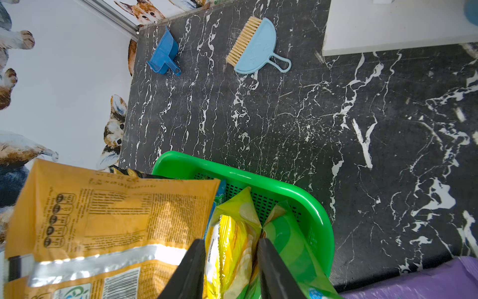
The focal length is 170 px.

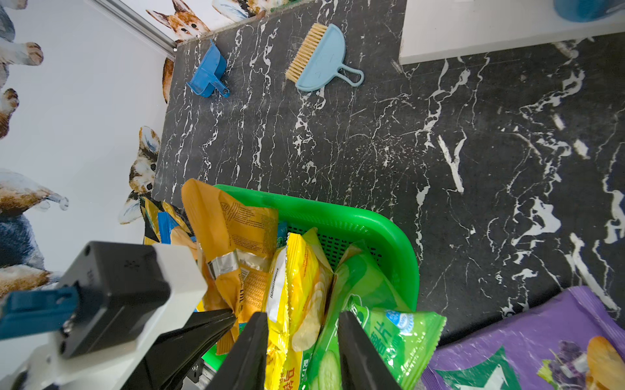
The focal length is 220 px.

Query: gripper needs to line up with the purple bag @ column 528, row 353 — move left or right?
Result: right
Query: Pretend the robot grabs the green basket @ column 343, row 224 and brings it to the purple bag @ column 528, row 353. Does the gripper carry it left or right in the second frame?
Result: right
